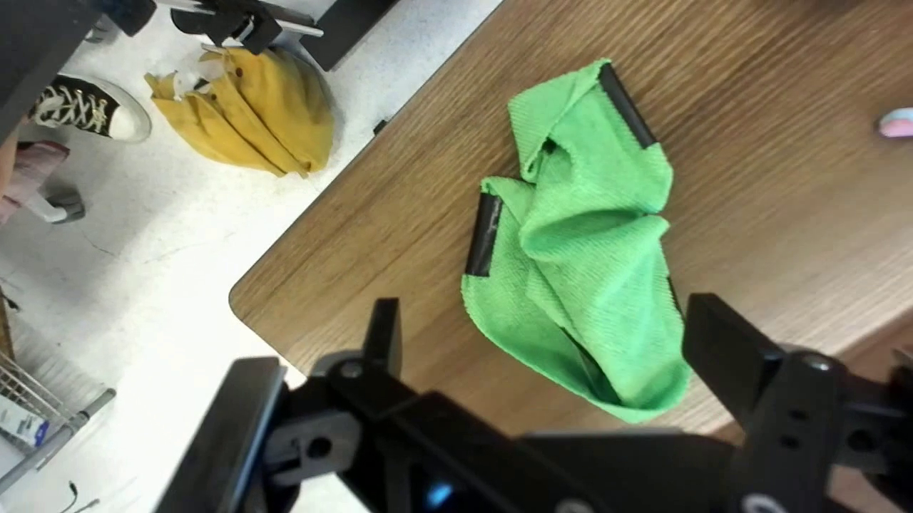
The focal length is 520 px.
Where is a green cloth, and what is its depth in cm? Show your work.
Pixel: (572, 301)
Endpoints: (553, 79), (581, 395)
Apparent size = sqrt((581 - 553)^2 + (395 - 79)^2) = 317 px
Actual size: about 18.2 cm
Depth = focal length * actual size / apparent size = 520 * 18.2 / 317 = 29.9 cm
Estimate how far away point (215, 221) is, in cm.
109.9
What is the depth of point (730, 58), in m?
0.26
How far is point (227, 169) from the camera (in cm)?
104.7
